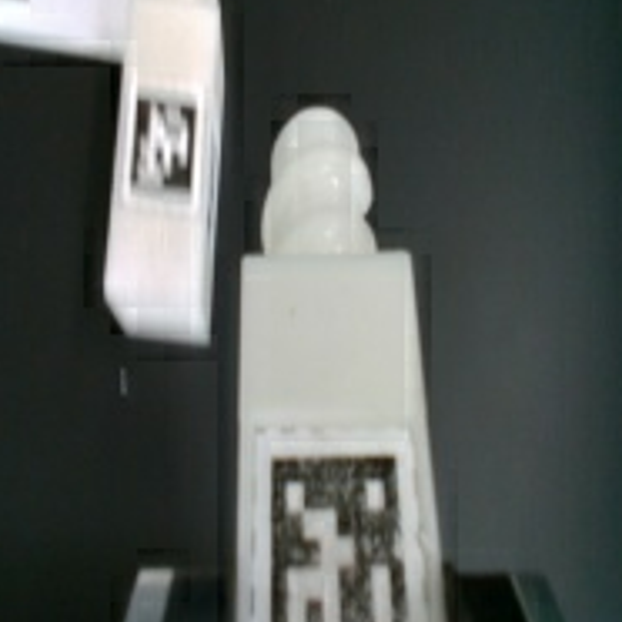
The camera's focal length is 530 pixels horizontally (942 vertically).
Input: What's the depth of pixel column 38, row 202 in this frame (m)? Answer in JSON.
Output: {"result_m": 0.19}
Input: Guess how far pixel column 41, row 349 is from the lens. [m] Answer in JSON.
Output: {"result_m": 0.18}
Input: What's the distance between pixel column 41, row 349 and pixel column 38, row 202 (m)? Answer in JSON.
Output: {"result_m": 0.03}
Input: Estimate the distance between the camera and pixel column 386, row 222. [m] Answer in JSON.
Output: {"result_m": 0.21}
Input: what's the real distance pixel column 369, row 48 to pixel column 436, row 41
[m] Answer in JSON.
Output: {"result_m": 0.03}
Input: i need the depth for pixel column 51, row 570
[m] Answer in JSON.
Output: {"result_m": 0.18}
